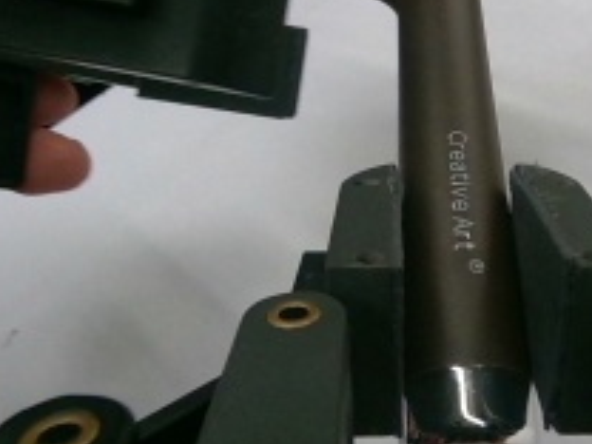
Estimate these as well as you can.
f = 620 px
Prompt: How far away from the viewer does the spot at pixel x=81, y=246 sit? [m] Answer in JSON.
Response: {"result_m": 0.297}

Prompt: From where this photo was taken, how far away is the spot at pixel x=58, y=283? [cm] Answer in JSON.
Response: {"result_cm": 28.4}

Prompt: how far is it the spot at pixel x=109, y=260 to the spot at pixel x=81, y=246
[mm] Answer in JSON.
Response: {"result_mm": 23}

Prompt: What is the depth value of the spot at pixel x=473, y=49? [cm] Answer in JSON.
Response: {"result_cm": 10.7}

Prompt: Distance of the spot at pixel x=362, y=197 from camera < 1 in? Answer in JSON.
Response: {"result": false}

